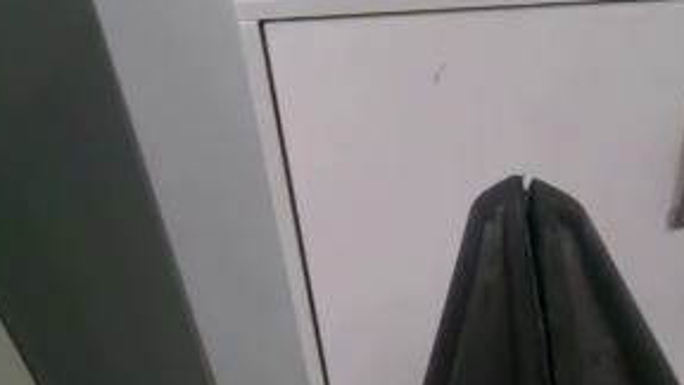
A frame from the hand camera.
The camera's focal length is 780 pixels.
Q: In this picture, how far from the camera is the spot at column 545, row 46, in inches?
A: 14.1 inches
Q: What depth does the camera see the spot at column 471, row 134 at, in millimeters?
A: 387 millimeters
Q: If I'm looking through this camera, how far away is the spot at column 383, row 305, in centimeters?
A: 45.7 centimeters
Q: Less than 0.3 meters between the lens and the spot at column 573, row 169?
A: no
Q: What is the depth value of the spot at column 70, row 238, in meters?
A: 0.558 meters
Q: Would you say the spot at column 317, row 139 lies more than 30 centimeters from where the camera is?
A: yes
